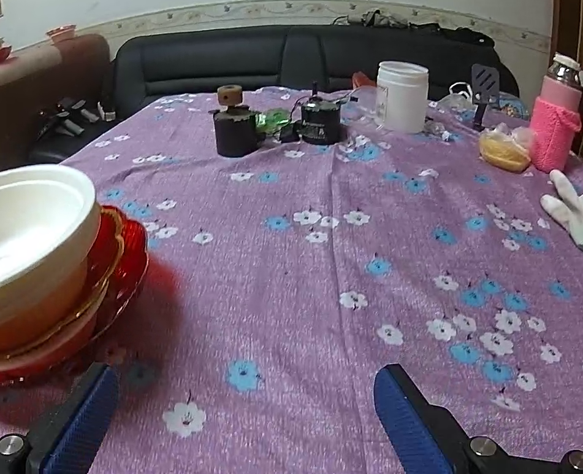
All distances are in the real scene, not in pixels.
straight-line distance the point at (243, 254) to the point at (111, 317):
145 mm
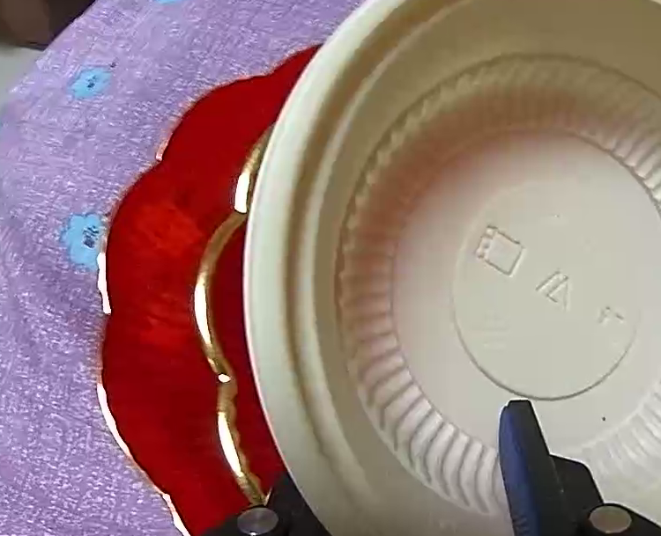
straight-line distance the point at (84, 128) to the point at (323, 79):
172 mm
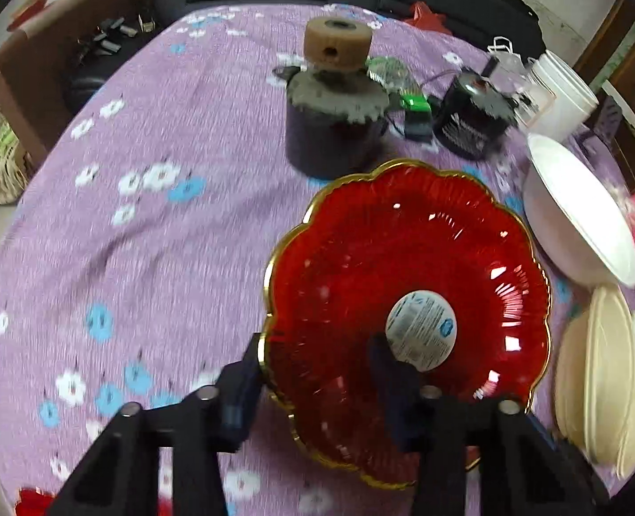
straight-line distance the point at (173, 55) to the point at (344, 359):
334 mm
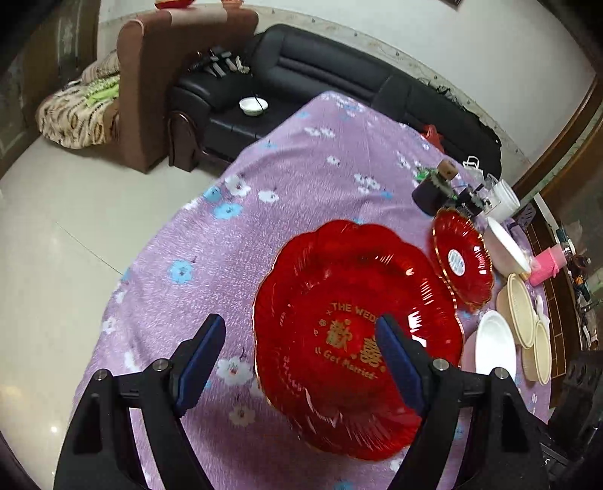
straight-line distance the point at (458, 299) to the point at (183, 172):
1395 mm
